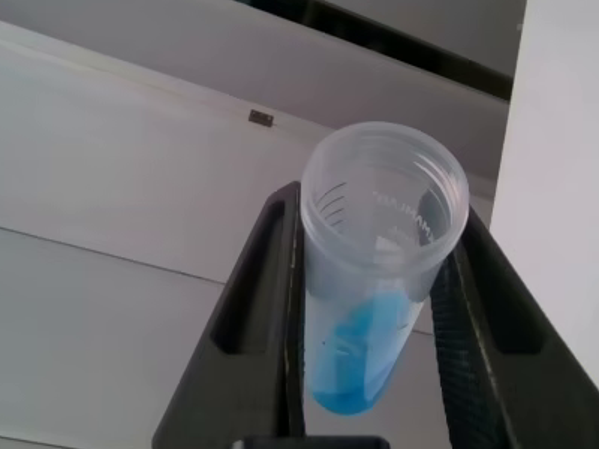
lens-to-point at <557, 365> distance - 3 inches.
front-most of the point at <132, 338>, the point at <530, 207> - The point at <530, 207>.
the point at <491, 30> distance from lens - 60 inches.
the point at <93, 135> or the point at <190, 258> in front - The point at <93, 135>.
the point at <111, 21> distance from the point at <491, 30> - 46 inches.
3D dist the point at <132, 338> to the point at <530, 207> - 37 inches.
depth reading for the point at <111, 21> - 40 inches.
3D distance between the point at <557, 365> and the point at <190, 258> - 40 inches.
